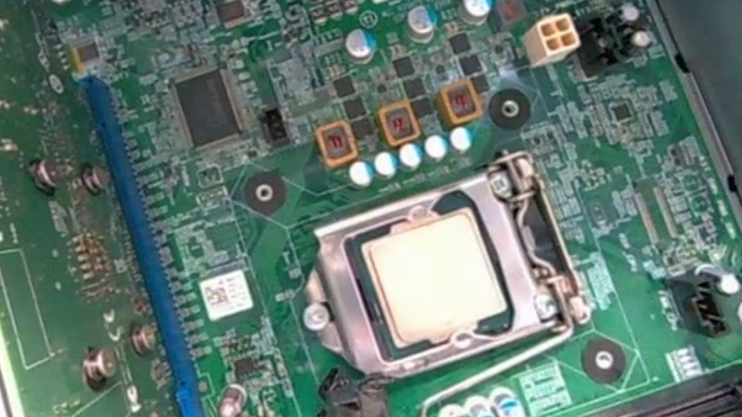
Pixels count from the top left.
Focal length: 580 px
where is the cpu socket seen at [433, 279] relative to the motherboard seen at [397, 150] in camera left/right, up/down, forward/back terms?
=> Right 0.9 cm, down 3.6 cm and back 0.5 cm.
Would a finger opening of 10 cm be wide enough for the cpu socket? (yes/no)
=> Yes.
